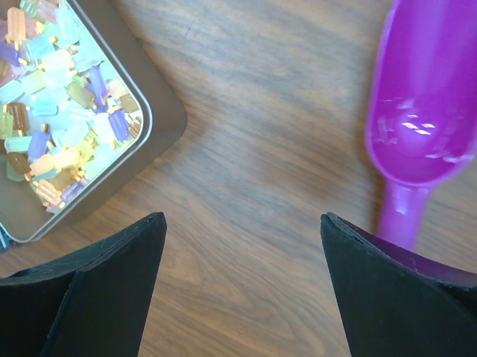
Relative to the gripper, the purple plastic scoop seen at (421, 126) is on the right.
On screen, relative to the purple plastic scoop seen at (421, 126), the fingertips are lower.
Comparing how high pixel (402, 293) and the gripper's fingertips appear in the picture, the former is lower.
